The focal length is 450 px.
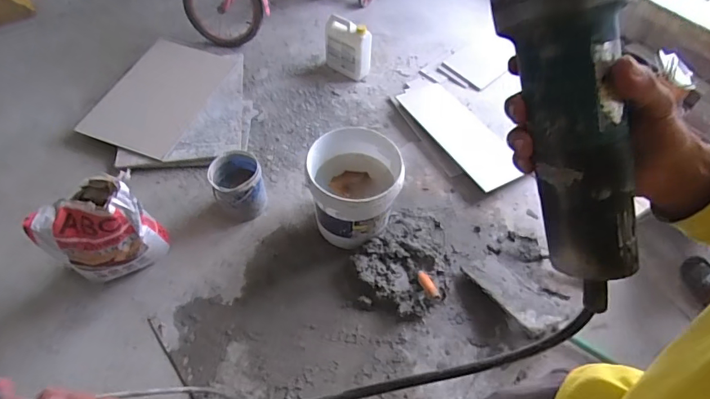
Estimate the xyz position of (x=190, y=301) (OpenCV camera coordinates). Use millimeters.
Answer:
(-508, 316, 1392)

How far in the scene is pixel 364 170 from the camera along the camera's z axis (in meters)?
1.477

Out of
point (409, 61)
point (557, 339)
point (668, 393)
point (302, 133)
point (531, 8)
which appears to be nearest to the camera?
point (531, 8)

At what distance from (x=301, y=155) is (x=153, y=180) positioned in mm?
549

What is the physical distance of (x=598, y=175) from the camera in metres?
0.291

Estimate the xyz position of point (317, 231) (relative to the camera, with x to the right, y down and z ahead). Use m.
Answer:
(-0.126, 0.106, 1.490)

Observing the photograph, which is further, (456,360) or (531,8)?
(456,360)

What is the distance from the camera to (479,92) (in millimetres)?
1903

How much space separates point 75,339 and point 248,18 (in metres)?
1.454

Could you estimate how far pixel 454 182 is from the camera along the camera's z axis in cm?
166.0

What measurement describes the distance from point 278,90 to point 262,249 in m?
0.767

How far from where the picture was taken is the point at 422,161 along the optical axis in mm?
1711

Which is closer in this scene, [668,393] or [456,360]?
[668,393]

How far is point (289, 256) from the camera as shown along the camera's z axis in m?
1.466

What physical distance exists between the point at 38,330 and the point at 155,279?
1.084 feet

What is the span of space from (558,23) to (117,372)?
1.422 m

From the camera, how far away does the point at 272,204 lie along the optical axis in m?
1.589

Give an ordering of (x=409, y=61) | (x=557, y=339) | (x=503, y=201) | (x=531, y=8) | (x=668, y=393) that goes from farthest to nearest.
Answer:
(x=409, y=61) > (x=503, y=201) > (x=557, y=339) > (x=668, y=393) > (x=531, y=8)

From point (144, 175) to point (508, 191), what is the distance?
132.6 cm

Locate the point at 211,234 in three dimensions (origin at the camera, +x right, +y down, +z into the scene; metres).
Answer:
(-0.489, 0.119, 1.532)

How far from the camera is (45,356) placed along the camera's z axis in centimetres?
125.0

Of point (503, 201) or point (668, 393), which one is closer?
point (668, 393)

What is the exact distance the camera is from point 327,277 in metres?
1.431
